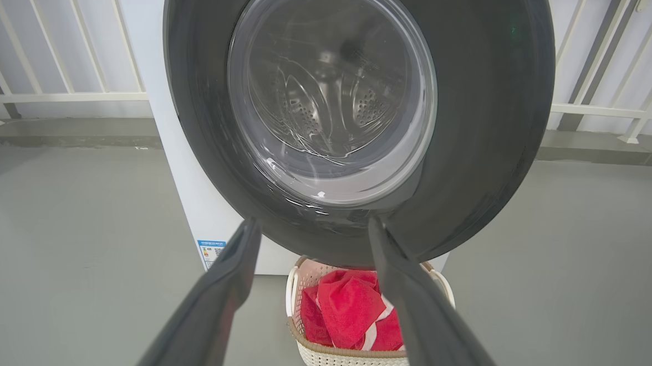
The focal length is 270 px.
Of the point at x=588, y=346 and the point at x=67, y=190, which sits deeper in the scene?
the point at x=67, y=190
Of the point at x=130, y=248 and the point at x=47, y=300, which sits deeper in the scene?
the point at x=130, y=248
Of the point at x=37, y=234 and the point at x=488, y=40, which sits deeper in the scene?
the point at x=37, y=234
